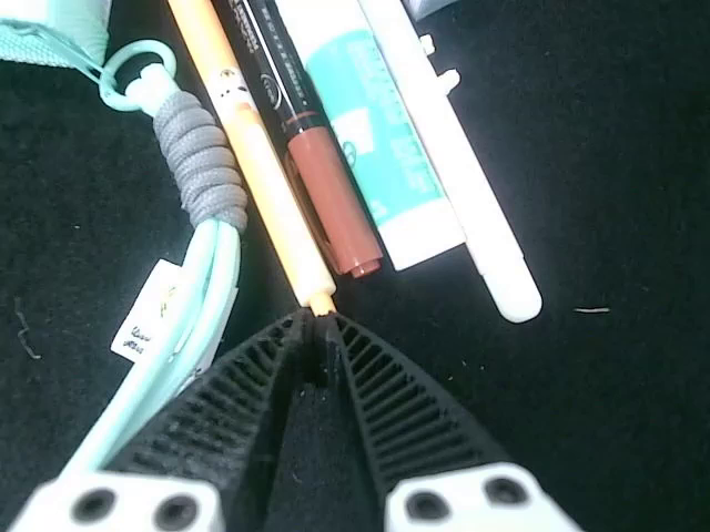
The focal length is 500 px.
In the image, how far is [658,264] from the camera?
5.49 inches

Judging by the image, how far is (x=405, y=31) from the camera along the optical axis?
13.5 centimetres

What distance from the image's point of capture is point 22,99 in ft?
0.490

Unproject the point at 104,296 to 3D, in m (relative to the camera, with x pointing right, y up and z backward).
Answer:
(-0.069, -0.011, -0.144)

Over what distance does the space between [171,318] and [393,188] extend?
0.063 metres

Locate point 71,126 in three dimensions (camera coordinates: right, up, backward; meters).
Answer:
(-0.081, 0.038, -0.148)

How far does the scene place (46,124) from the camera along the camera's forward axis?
148 millimetres

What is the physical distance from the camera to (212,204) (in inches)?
5.13

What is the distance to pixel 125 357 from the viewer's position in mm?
142

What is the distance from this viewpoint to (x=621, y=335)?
13.8 centimetres

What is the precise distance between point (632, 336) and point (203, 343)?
11.4 cm

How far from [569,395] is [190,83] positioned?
13.9 centimetres

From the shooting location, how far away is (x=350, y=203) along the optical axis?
0.436 feet

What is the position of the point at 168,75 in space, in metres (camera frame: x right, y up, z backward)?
(-0.050, 0.051, -0.140)

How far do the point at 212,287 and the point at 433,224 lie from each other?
0.058m

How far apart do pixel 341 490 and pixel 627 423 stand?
0.080 meters

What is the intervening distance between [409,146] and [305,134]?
0.028m

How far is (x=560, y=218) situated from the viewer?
0.141 m
